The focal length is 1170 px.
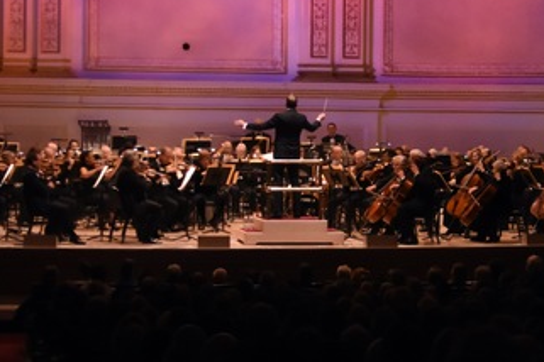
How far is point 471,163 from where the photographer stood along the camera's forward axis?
566 inches

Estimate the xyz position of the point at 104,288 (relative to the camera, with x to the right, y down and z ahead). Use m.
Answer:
(-1.06, 0.68, 7.55)

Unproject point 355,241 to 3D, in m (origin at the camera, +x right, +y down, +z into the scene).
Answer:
(0.95, 0.68, 13.39)

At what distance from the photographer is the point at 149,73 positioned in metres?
19.7

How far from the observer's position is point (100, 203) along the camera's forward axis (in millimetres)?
13892

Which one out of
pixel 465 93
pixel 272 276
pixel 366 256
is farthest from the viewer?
pixel 465 93

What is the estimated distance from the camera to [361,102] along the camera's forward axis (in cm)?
1952

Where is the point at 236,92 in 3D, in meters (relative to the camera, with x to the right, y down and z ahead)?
(-0.59, -1.48, 19.44)

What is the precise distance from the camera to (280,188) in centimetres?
1392

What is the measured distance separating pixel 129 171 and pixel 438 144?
8067 millimetres

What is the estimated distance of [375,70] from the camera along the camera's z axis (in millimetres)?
19988

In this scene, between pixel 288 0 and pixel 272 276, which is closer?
pixel 272 276

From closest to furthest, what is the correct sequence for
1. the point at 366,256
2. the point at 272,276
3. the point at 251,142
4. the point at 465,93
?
the point at 272,276 → the point at 366,256 → the point at 251,142 → the point at 465,93

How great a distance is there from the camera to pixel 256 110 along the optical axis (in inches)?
769

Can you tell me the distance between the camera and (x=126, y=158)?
1334 centimetres

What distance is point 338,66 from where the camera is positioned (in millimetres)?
19606

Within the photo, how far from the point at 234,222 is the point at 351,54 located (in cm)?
451

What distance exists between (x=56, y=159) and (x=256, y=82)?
18.9 feet

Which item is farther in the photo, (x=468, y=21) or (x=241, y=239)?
(x=468, y=21)

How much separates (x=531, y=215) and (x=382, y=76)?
20.9ft

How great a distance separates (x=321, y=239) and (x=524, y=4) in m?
8.95

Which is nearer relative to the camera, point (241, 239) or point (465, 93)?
point (241, 239)

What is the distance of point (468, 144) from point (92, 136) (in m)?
6.33
